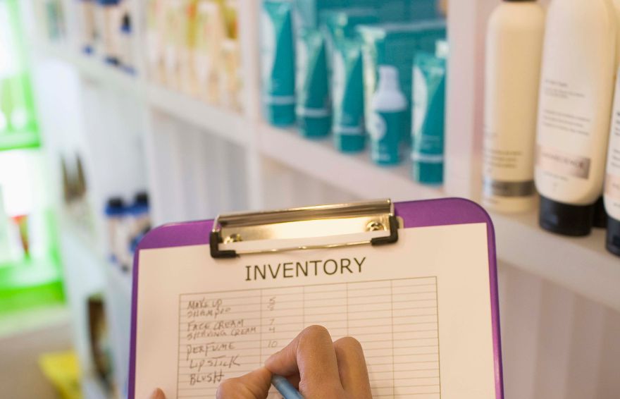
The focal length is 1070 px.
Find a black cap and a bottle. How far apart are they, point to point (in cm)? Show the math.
Black cap: pixel (566, 218), depth: about 103.3 cm
Bottle: pixel (387, 118), depth: about 126.4 cm
Offset in the image plane: about 19.3 cm
Depth offset = 126.4 - 103.3 = 23.1 cm
Total distance = sqrt(offset in the image plane^2 + depth offset^2) = sqrt(19.3^2 + 23.1^2) = 30.1 cm
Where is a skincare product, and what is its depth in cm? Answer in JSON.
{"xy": [428, 118], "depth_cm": 120.6}
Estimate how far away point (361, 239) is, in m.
1.022
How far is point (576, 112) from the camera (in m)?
0.999
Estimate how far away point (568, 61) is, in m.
0.991
